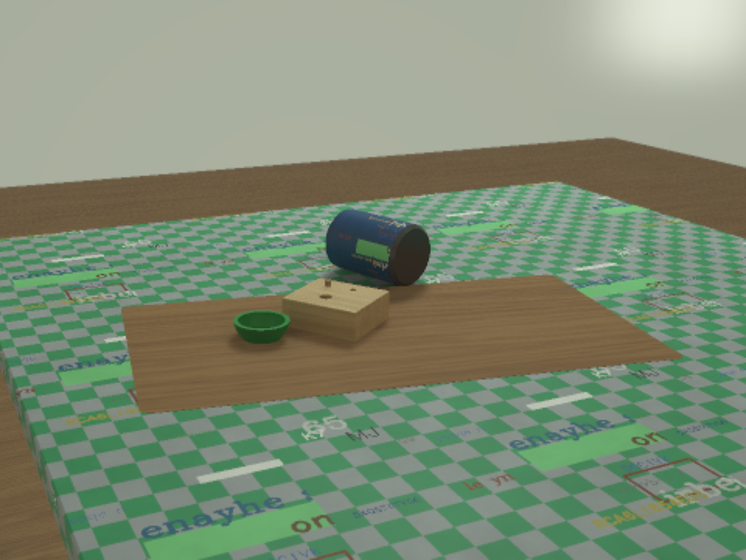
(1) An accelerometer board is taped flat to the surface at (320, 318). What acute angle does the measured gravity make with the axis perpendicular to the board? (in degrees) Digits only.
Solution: 90
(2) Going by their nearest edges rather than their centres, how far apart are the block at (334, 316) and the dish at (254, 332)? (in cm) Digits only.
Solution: 0.8
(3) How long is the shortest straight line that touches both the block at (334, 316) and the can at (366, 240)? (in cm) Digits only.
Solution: 7.5
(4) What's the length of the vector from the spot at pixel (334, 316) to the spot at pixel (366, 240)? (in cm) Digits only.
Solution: 17.7
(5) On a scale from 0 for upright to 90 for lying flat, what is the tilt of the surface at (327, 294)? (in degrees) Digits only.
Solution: 89
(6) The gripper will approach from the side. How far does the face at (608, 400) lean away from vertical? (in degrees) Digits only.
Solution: 90
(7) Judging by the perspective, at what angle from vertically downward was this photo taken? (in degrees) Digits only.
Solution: 72
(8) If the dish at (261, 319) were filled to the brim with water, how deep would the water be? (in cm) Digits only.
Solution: 1.4
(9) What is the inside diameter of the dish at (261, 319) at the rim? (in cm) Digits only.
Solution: 4.8
